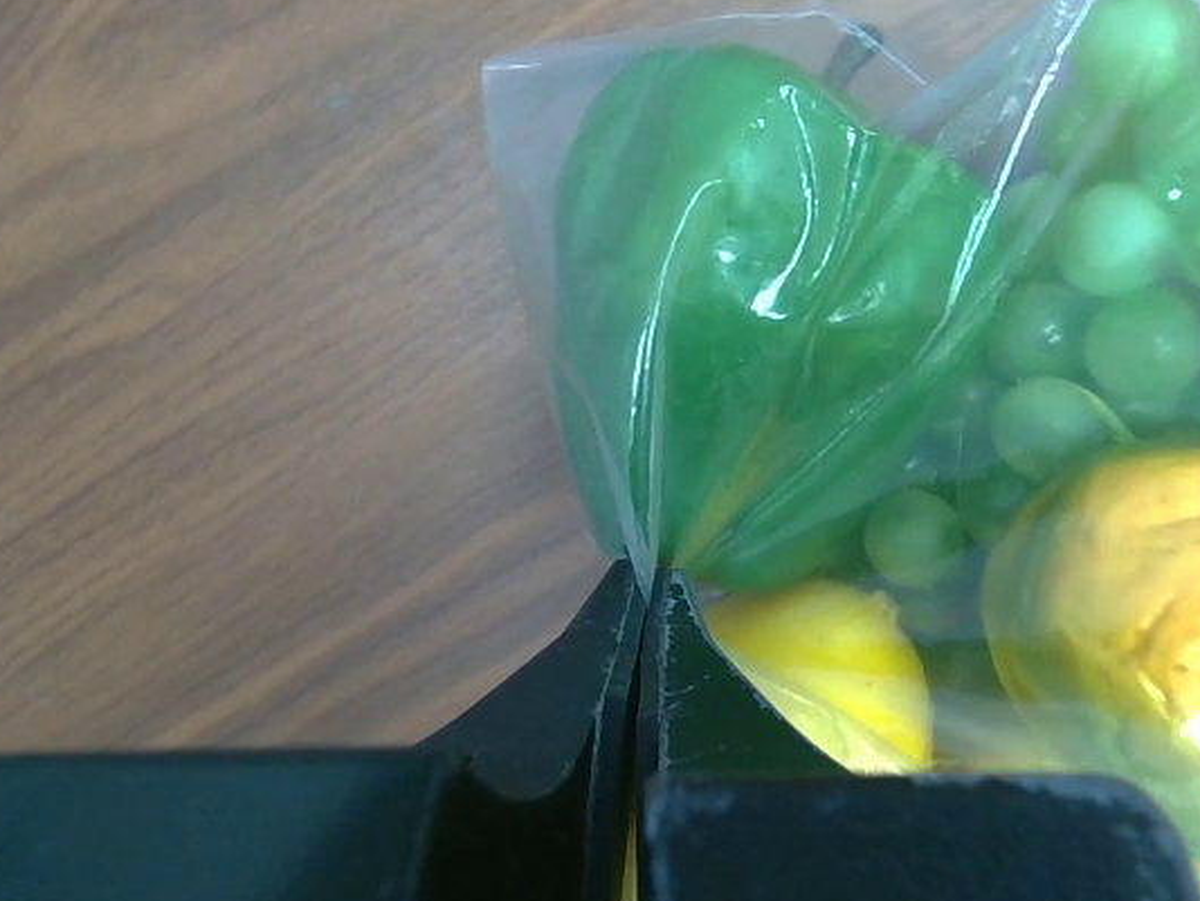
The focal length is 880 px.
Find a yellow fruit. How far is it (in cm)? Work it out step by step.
Location: (823, 650)
Opposite edges: (773, 594), (928, 750)
Size in pixels = √((928 - 773)² + (750 - 594)²) = 220 px
Physical size ≈ 3.6 cm
Distance from the camera = focal length · physical size / size in pixels = 880 · 3.6 / 220 = 14.4 cm
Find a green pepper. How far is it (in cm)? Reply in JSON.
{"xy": [762, 331], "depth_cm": 13.1}
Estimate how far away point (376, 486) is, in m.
0.21
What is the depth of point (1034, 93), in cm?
17.5
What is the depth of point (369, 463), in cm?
20.8
